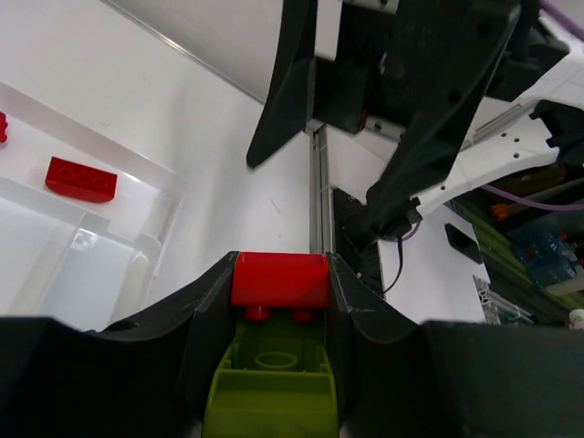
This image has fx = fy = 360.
If the two objects were actually the same size, which would look smaller in the image, the sorted red brick @ <82, 178> or the yellow-green brick @ <270, 384>?
The sorted red brick
After turning the image 90 degrees clockwise, is the yellow-green brick @ <270, 384> below or above the sorted red brick @ <82, 178>?
Below
Which side of the sorted red brick @ <82, 178>, left or right from the camera's view, can a gripper come in from sideways with no risk of bumping the stuck red brick @ <281, 279>?
Left
Suppose a depth sensor's output is colored so far things are bright and near things are dark. Which of the stuck red brick @ <281, 279> or the sorted red brick @ <82, 178> shows up darker?
The stuck red brick
